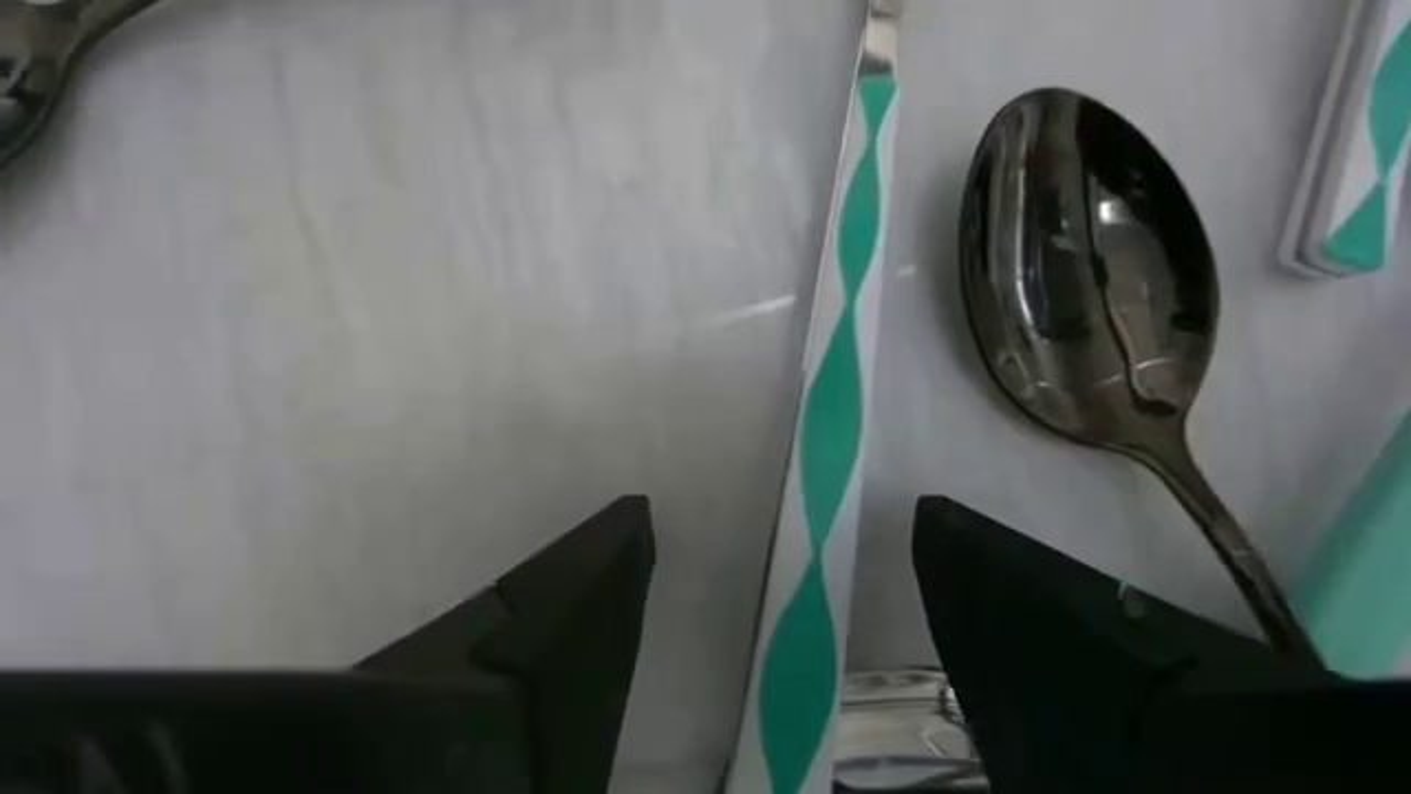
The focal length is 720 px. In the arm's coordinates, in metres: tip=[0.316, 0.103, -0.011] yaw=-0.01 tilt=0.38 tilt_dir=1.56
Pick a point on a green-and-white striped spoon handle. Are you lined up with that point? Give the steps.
Green-and-white striped spoon handle: pixel (827, 477)
Where the gripper would land: (778, 520)
Offset right in the picture: about 0.005 m
Offset up in the picture: about 0.008 m
Picture right, in the arm's axes = (cos(yaw), sin(yaw)) = (cos(-0.01), sin(-0.01)) = (1.000, -0.010)
Picture up, in the arm's axes = (-sin(yaw), cos(yaw)) = (0.010, 1.000)
Move = offset right * picture right + offset up * picture up = 0.005 * (1.000, -0.010) + 0.008 * (0.010, 1.000) = (0.005, 0.008) m
Goal = tip + move = (0.316, 0.103) + (0.005, 0.008) = (0.321, 0.111) m
Distance to move = sqrt(0.005^2 + 0.008^2) = 0.009 m
Lined up (within 0.02 m)? 0.009 < 0.02, so yes
